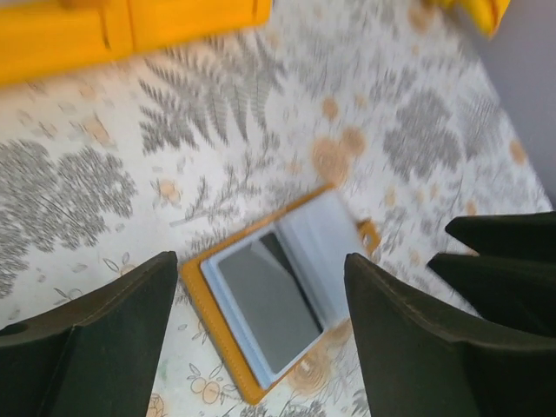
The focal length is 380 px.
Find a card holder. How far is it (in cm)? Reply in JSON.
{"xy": [281, 258], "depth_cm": 27.2}
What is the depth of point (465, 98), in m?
0.49
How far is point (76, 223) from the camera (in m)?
0.22
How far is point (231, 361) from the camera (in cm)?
23.9
